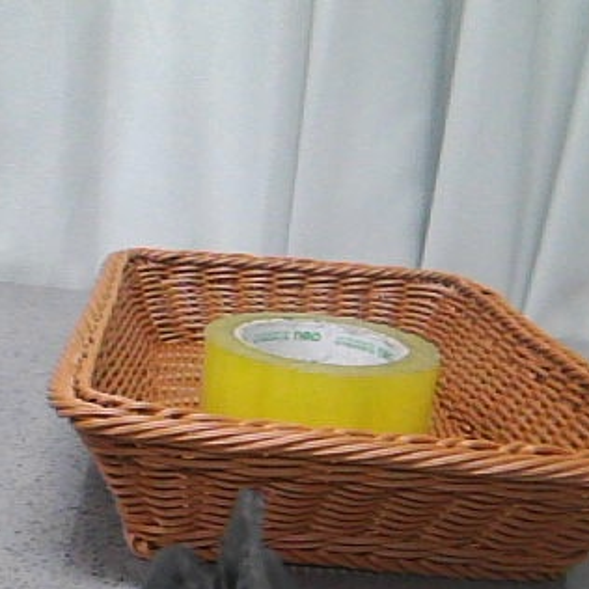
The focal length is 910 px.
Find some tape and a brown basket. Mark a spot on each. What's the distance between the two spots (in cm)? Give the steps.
Tape: at (287, 368), depth ≈ 38.5 cm
Brown basket: at (545, 457), depth ≈ 30.8 cm
Difference in the image plane ≈ 8.7 cm
Depth difference = 38.5 − 30.8 = 7.7 cm
Total distance = √(difference in the image plane² + depth difference²) = √(8.7² + 7.7²) = 11.6 cm
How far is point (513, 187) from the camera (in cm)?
75.6
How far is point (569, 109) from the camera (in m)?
0.742
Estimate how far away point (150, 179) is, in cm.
75.8
